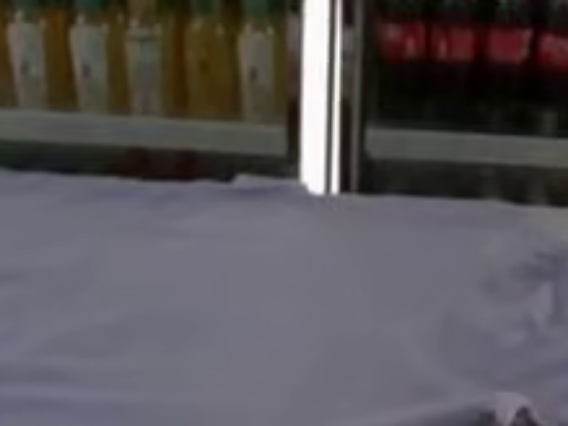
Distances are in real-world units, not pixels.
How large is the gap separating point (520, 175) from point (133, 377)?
1099 millimetres

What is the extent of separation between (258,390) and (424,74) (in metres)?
0.844

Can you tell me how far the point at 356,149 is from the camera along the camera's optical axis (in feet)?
3.697

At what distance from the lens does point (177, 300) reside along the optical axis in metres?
0.486

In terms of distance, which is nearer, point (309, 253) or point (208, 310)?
point (208, 310)

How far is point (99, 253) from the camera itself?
55.2 cm

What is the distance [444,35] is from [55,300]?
2.571 feet

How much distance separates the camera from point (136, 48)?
120.4 cm

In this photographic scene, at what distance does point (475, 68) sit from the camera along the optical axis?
116.4cm

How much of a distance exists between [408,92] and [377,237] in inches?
24.99

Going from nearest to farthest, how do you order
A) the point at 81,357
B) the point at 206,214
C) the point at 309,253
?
the point at 81,357 < the point at 309,253 < the point at 206,214

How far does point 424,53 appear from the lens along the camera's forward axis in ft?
3.785

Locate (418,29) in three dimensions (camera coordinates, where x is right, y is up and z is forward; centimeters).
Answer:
(17.9, 24.1, 113.8)

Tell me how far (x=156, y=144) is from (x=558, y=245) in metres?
0.763

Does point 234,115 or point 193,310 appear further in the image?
point 234,115

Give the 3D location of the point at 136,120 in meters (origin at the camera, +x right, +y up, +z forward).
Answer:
(-0.184, 0.119, 1.204)

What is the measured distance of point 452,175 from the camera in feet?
4.617

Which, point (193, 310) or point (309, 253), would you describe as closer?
point (193, 310)

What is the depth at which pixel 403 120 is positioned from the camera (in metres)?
1.184

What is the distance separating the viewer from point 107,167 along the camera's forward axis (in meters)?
1.443

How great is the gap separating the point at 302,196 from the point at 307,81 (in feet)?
1.440

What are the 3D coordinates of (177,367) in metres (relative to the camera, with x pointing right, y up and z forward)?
(-0.047, -0.072, 0.417)

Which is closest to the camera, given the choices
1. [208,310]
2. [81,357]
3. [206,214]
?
[81,357]
